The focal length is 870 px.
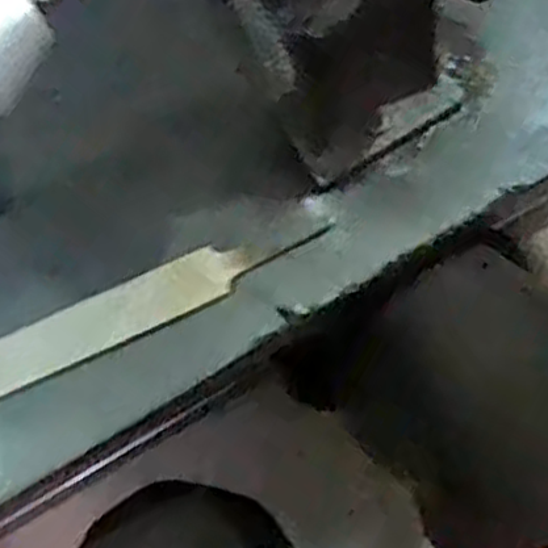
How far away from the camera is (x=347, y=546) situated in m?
0.844

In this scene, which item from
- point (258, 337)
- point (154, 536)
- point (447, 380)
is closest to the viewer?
point (258, 337)

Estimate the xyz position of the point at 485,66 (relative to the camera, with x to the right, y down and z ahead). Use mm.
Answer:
(103, -101, 414)

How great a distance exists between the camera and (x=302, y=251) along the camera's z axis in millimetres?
394

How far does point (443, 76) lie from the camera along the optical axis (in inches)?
16.01

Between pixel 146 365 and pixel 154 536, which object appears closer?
pixel 146 365

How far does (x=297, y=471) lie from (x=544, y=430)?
17.66 inches

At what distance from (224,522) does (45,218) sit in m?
0.240

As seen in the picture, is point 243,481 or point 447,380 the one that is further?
point 243,481

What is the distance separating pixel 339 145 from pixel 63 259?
0.138m

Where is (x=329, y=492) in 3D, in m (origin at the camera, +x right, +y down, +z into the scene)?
(0.052, 0.200, 0.842)

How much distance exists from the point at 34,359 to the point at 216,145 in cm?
12.5

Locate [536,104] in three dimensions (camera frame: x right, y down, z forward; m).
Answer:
(0.126, -0.081, 0.410)

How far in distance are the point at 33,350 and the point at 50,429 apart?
0.034 meters

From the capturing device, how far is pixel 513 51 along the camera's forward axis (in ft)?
1.364

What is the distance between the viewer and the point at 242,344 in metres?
0.389

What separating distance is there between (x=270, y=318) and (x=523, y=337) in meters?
0.128

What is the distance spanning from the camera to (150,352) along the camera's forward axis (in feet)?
1.279

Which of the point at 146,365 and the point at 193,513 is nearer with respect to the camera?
the point at 146,365

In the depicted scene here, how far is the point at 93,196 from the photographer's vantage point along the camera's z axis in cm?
40.7

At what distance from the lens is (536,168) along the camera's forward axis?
0.401 m

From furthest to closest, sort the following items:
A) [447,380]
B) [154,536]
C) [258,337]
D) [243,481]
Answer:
[243,481] > [154,536] > [447,380] > [258,337]

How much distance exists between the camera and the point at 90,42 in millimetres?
399
